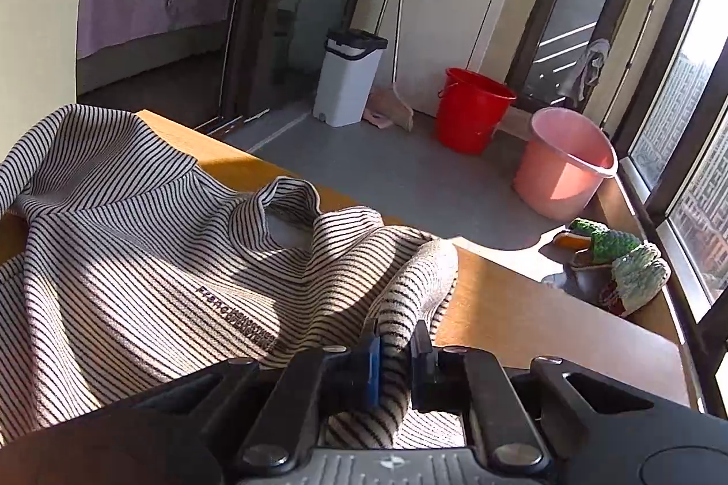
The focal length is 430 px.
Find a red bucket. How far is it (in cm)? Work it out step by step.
Position in the image: (474, 103)
Endpoints: (440, 100), (496, 125)
Apparent size = sqrt((496 - 440)^2 + (125 - 100)^2) = 61 px
Real size ≈ 27.8 cm
Depth = focal length * real size / apparent size = 430 * 27.8 / 61 = 196.0 cm
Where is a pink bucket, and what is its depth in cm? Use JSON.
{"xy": [567, 158], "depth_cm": 151.7}
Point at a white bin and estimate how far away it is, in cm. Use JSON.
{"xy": [353, 51], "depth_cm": 159.8}
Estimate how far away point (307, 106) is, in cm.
183.8
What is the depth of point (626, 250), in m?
1.26
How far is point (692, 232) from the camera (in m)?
1.20
